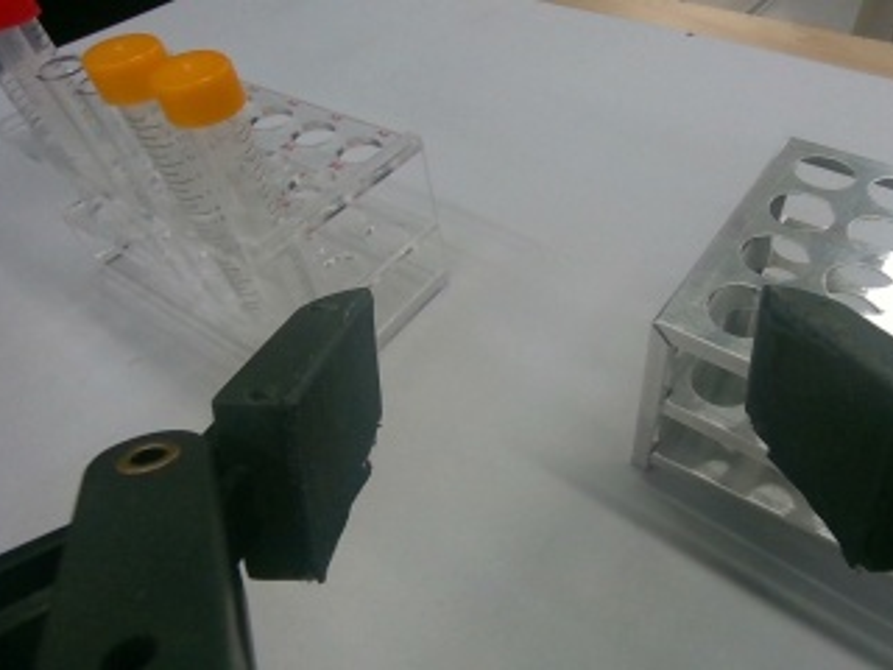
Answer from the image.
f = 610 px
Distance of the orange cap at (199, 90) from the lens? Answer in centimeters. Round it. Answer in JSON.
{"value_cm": 15}
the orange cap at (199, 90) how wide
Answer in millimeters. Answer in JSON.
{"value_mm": 20}
